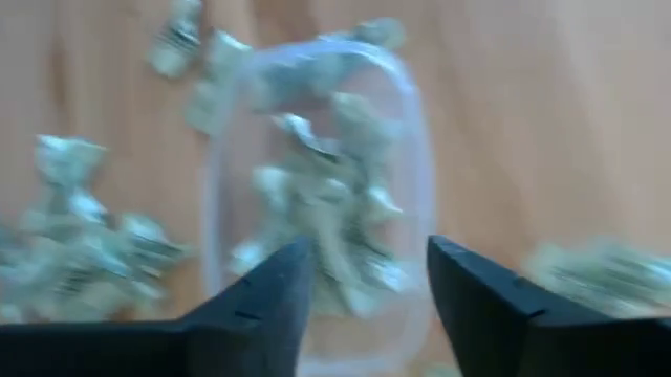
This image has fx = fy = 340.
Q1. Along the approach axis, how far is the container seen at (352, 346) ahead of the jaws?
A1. about 4.4 cm

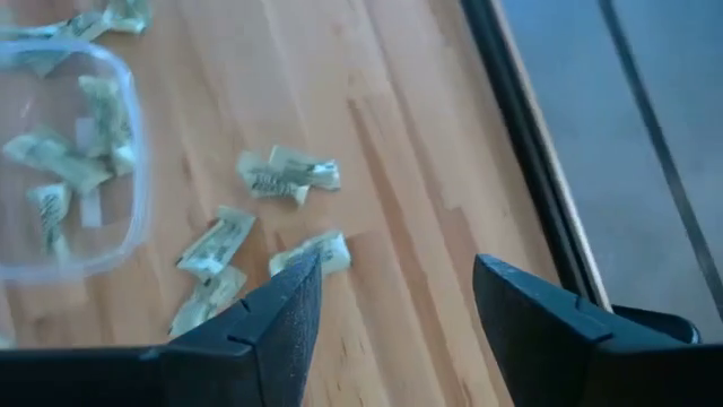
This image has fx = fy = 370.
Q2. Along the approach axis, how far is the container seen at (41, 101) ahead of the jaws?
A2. about 17.3 cm

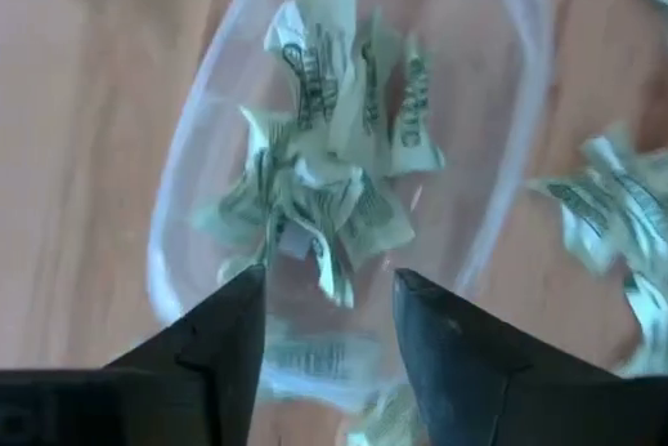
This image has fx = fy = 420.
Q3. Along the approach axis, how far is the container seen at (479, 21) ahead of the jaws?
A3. about 9.3 cm

